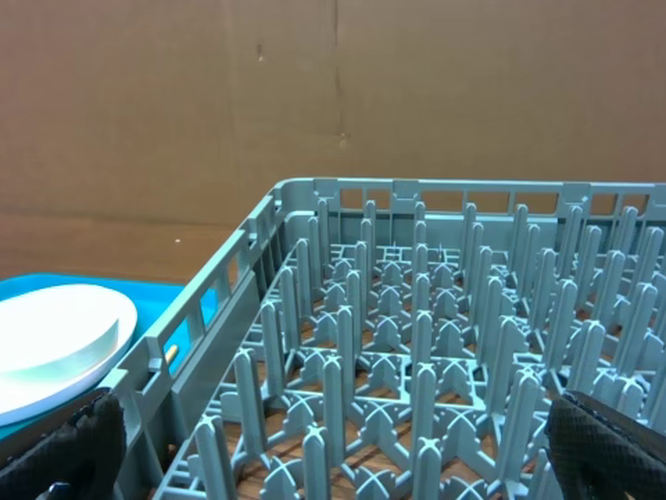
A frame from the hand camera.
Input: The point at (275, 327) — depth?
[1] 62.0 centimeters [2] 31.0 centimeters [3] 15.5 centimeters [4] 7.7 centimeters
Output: [2] 31.0 centimeters
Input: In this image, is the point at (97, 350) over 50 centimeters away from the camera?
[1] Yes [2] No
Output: [2] No
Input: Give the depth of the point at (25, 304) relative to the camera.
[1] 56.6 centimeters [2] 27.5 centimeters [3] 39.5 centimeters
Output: [3] 39.5 centimeters
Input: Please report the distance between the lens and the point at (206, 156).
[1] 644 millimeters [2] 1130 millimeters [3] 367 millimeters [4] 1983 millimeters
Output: [1] 644 millimeters
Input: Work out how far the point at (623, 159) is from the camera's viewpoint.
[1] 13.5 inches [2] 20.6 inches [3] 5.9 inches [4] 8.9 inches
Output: [2] 20.6 inches
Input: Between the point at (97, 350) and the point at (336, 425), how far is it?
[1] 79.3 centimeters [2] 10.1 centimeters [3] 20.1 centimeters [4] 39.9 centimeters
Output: [3] 20.1 centimeters
